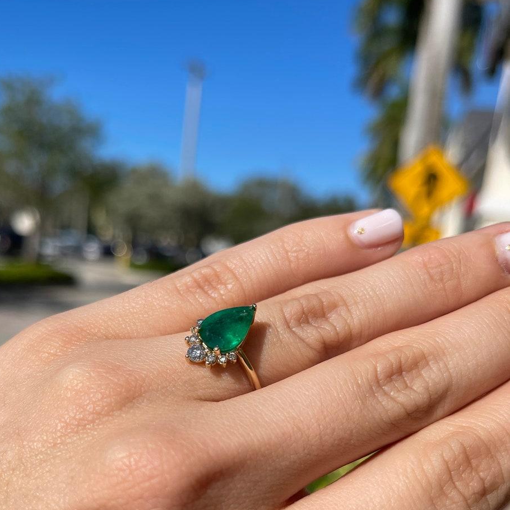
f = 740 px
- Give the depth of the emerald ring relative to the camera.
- 13.4cm
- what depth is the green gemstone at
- 13.5cm
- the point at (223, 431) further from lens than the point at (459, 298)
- no
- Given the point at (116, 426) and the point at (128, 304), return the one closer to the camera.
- the point at (116, 426)
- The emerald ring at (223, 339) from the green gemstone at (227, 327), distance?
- 0.3cm
